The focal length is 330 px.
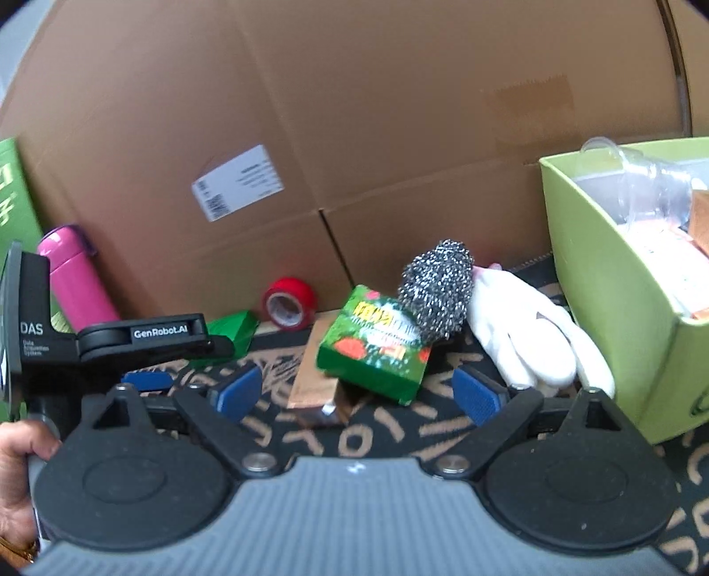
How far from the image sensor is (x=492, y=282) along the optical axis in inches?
7.05

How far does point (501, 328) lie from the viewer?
150 millimetres

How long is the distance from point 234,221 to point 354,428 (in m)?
0.189

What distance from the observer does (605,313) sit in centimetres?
11.7

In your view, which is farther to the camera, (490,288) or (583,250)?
(490,288)

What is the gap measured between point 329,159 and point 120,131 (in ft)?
0.693

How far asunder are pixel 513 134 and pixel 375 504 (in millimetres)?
221

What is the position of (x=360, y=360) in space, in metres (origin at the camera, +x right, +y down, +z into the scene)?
(0.001, 0.034, 0.169)

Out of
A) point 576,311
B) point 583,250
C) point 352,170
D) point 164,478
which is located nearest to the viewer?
point 164,478

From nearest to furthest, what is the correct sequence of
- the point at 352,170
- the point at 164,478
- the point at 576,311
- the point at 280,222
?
the point at 164,478, the point at 576,311, the point at 352,170, the point at 280,222

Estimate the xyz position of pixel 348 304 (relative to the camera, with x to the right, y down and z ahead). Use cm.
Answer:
(-0.7, 0.6, 19.8)

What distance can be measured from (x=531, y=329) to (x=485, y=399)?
0.056m

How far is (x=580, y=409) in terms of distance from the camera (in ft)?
0.231

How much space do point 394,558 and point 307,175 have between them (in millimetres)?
231

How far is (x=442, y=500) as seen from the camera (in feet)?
0.154

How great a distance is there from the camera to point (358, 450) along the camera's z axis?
155 millimetres

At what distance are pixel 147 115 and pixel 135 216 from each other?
0.105m

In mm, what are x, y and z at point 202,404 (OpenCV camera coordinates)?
(-42, 30, 78)

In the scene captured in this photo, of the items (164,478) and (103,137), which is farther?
(103,137)

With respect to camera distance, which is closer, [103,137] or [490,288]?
[490,288]

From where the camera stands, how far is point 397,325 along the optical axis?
0.188 m

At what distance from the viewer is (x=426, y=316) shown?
0.580ft

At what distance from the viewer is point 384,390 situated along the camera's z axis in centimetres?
17.1
